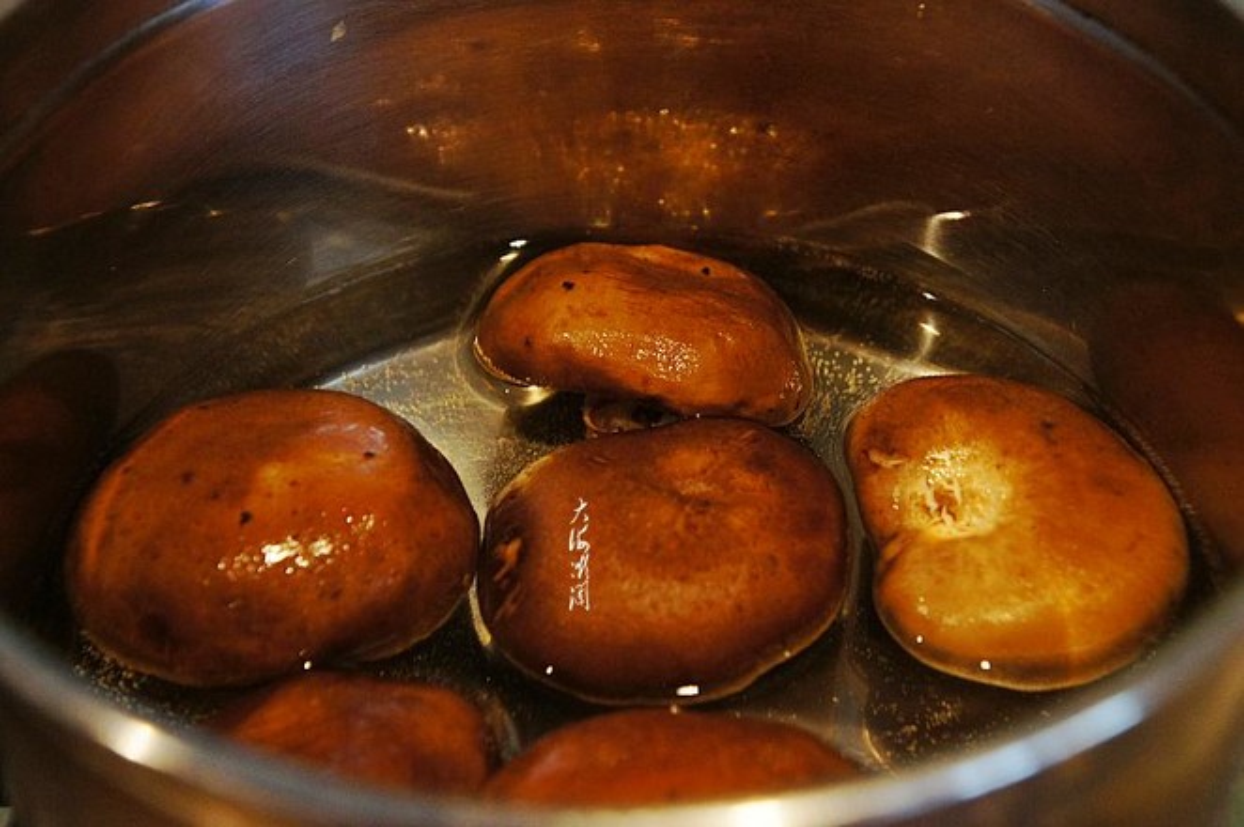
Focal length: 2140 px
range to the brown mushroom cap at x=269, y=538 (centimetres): 30.1
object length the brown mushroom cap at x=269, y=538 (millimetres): 58
